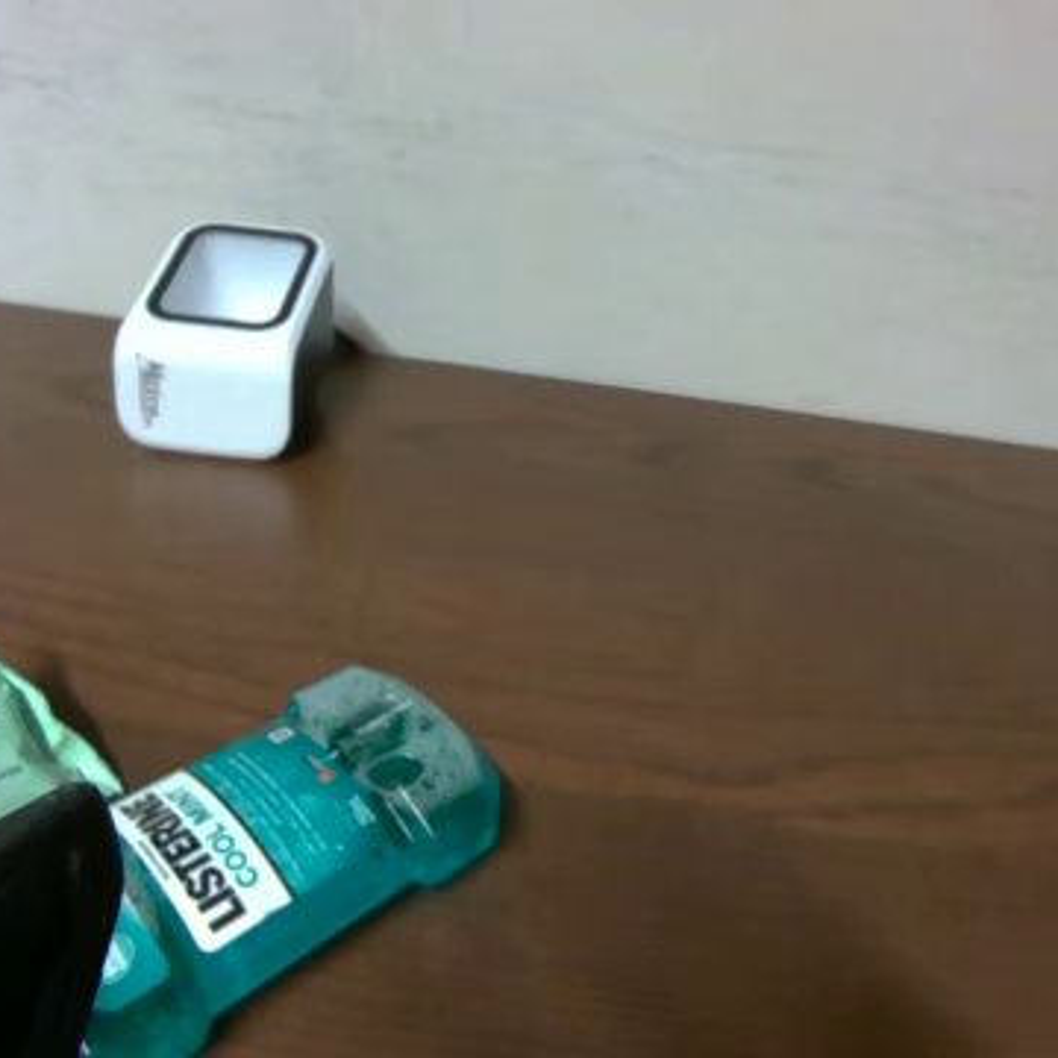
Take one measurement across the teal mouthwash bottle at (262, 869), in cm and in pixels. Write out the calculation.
Real size ≈ 6.2 cm
Endpoints: (192, 767), (316, 946)
Size in the image = √((316 - 192)² + (946 - 767)²) = 218 px
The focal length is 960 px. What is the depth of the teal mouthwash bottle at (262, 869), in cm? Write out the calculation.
Depth = focal length · real size / size in the image = 960 · 6.2 / 218 = 27.3 cm
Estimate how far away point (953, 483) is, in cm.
55.3
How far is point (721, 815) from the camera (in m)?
0.32
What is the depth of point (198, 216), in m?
0.59
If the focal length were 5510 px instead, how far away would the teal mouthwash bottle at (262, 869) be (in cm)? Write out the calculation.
Depth = focal length · real size / size in the image = 5510 · 6.2 / 218 = 156.7 cm
